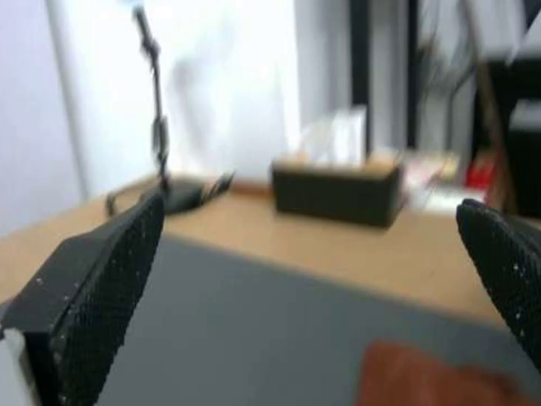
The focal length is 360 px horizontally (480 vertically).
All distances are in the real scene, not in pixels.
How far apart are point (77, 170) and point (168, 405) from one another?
3.652 ft

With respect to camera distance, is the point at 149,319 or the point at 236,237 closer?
the point at 149,319

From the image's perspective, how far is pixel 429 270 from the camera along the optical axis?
1.657 feet

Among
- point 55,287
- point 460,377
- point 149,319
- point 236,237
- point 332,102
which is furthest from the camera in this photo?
point 332,102

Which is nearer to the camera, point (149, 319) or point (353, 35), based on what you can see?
point (149, 319)

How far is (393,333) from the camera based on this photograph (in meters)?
0.401

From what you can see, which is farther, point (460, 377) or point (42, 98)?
point (42, 98)

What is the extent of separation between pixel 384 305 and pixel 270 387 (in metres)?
0.173

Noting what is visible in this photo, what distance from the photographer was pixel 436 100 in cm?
158.5

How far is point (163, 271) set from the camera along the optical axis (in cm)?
57.3

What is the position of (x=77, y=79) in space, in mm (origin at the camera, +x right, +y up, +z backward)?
(-642, 308, -1203)

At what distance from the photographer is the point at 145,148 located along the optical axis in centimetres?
109.0

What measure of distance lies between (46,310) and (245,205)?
2.342 ft

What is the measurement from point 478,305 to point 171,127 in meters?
0.820

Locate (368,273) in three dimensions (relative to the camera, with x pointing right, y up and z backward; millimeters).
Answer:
(140, -77, -512)

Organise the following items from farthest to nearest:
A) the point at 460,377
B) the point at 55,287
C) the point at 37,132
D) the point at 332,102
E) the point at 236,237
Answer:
the point at 37,132, the point at 332,102, the point at 236,237, the point at 460,377, the point at 55,287

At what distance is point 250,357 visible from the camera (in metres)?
0.391

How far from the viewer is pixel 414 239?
58.7 centimetres

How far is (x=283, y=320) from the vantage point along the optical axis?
0.440 meters

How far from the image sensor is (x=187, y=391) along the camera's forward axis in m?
0.359

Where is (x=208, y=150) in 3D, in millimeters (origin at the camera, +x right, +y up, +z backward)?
(-164, 102, -951)

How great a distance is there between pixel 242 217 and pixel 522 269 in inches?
25.73

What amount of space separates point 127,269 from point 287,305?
1.249 feet
